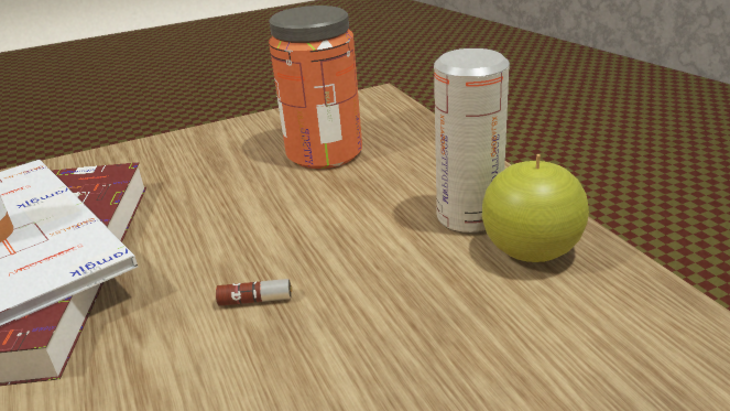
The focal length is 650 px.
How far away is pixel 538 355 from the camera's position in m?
0.392

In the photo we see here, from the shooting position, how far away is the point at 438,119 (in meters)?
0.477

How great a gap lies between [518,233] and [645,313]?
97mm

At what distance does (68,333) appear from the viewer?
42.9cm

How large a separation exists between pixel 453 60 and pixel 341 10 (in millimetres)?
171

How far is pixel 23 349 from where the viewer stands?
39.4 centimetres

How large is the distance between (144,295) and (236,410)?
0.142 m

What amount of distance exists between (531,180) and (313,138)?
23.4 cm

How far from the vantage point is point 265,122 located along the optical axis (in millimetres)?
735

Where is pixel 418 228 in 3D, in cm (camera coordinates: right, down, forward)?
(4.4, 1.9, 52.4)

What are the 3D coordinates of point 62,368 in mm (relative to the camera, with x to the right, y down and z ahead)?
(-189, 102, 414)

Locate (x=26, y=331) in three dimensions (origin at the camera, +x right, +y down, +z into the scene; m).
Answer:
(-0.207, 0.077, 0.408)

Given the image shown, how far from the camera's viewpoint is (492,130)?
46.7 cm

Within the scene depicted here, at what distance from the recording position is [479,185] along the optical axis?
48.6 centimetres

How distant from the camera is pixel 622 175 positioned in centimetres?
244.2

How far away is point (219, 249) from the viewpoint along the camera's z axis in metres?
0.520
